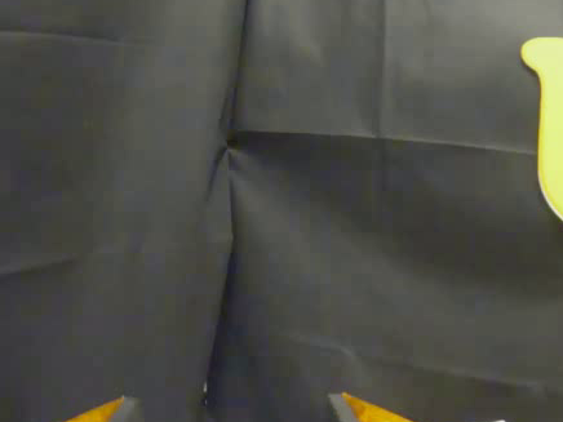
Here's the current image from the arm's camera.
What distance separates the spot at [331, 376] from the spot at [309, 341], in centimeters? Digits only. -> 9.1
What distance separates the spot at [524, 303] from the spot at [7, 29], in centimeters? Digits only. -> 89.1
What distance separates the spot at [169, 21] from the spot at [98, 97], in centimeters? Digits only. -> 20.3
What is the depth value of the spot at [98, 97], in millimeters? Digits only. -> 565
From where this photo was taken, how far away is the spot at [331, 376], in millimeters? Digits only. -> 720
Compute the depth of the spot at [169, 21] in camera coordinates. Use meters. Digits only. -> 0.620
